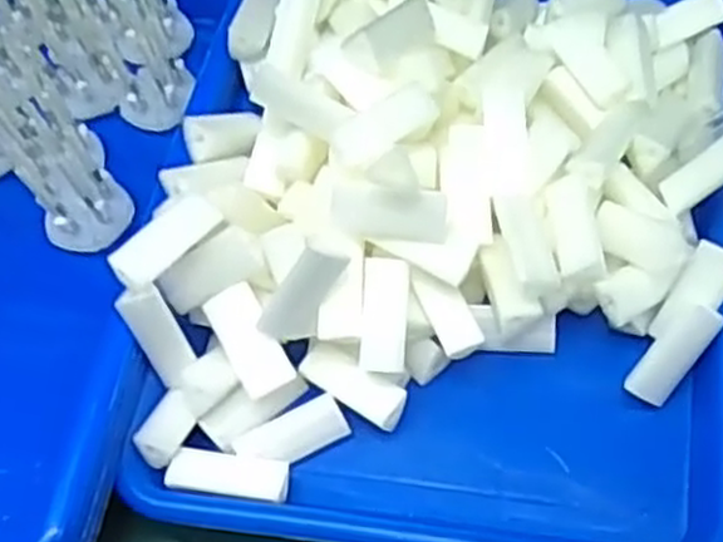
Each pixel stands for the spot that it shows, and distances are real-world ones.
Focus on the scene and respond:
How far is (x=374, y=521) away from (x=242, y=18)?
246mm

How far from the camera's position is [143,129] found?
0.468 meters

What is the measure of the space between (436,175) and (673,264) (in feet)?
0.347

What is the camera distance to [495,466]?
0.360 metres

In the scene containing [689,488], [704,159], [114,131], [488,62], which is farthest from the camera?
[114,131]

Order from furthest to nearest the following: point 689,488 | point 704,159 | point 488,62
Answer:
1. point 488,62
2. point 704,159
3. point 689,488

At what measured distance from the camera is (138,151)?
0.479m

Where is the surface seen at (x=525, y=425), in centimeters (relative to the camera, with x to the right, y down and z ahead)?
(6.9, 6.5, 36.9)

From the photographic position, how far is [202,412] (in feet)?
1.224

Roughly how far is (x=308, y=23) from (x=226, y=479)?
21.0 cm

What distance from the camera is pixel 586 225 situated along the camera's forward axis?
0.369m

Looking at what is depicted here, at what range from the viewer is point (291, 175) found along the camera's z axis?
396 millimetres

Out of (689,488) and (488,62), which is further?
(488,62)

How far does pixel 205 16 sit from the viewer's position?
1.617 feet

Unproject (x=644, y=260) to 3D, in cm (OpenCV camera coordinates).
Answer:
(11.7, -0.4, 36.3)

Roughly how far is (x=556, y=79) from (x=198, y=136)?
0.162 metres

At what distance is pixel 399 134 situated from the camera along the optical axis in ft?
1.226

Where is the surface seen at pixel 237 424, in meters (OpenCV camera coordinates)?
(-0.051, 0.065, 0.381)

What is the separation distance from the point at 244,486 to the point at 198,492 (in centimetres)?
1.7

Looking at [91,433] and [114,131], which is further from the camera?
[114,131]

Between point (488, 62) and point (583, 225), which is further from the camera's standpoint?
point (488, 62)

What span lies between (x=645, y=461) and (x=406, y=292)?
11.9cm

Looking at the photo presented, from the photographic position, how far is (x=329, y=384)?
1.232 feet
